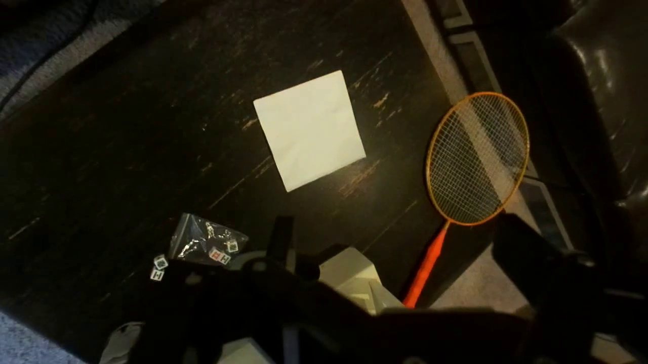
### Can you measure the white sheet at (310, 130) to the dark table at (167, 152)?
About 9in, straight-line.

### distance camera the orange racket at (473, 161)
That's 32in.

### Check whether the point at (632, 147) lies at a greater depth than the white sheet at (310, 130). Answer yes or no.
Yes.

